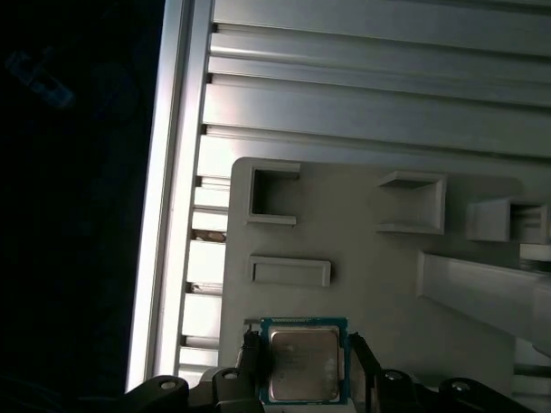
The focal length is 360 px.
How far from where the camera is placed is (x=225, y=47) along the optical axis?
0.277 metres

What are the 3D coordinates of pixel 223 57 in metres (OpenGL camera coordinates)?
(-0.040, 0.115, -0.277)

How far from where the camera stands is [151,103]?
1121mm

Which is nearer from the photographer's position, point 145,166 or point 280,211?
point 280,211

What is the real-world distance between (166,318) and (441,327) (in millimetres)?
204

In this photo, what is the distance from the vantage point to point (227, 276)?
0.259m

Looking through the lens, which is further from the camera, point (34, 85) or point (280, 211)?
point (34, 85)

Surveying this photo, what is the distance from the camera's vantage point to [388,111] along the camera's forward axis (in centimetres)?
27.4

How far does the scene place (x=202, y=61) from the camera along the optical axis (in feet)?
0.901

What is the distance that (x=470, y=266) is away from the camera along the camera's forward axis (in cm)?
19.5

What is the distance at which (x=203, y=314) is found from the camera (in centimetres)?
26.6

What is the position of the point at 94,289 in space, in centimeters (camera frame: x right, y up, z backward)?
(-55.6, -25.6, -109.2)

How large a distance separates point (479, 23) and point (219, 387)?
31.3 centimetres

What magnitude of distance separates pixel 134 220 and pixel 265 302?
945 mm

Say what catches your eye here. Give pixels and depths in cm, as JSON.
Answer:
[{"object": "pale grey fixture plate", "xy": [369, 271], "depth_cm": 25.9}, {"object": "cpu", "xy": [303, 368], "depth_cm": 15.2}]

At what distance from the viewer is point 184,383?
10.7cm

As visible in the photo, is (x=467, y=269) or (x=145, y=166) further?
(x=145, y=166)

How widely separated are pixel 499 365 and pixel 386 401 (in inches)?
8.69
